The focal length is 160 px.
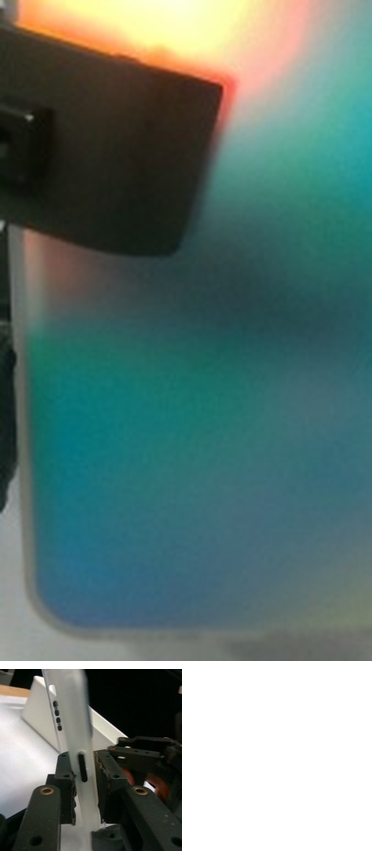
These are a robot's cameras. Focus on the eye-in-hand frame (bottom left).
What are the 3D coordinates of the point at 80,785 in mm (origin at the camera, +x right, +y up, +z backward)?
(-5, -13, -83)

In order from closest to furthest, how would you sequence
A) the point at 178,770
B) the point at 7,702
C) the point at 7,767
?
the point at 178,770 → the point at 7,767 → the point at 7,702

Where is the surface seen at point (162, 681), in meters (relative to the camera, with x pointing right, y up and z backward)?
(0.325, 0.362, -0.805)

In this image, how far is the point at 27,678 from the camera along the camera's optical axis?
3.920 ft

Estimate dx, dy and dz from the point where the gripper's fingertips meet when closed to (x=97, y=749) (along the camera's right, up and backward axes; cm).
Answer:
(1.6, 2.5, -19.1)

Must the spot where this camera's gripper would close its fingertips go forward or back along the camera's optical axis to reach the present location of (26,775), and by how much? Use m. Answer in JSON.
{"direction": "forward", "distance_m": 0.129}

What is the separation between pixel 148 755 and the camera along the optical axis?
0.510ft

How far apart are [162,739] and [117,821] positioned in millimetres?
120

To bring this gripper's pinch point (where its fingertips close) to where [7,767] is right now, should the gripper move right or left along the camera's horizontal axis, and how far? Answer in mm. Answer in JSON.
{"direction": "left", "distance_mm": 119}

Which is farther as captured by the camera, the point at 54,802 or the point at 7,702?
the point at 7,702

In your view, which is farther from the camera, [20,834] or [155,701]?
[155,701]

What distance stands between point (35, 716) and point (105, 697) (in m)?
0.679

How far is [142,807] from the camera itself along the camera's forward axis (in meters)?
0.064

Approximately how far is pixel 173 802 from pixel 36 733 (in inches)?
11.85

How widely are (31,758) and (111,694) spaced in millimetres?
759

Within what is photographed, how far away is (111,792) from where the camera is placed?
76mm

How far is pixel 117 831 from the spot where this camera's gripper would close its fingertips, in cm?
4.6

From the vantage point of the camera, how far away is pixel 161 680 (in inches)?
31.75

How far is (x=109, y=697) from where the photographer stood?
92.2cm

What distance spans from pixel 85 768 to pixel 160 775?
0.101 m

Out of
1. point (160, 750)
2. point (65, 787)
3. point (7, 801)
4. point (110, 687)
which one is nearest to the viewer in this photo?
point (65, 787)

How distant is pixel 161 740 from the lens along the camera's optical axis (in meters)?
0.172

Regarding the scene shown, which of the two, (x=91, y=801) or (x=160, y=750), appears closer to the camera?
(x=91, y=801)

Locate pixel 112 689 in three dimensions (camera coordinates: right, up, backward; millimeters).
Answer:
(113, 378, -906)

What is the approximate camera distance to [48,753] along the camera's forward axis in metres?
0.320

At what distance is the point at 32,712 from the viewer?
1.097ft

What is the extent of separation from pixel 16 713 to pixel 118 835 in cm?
36.5
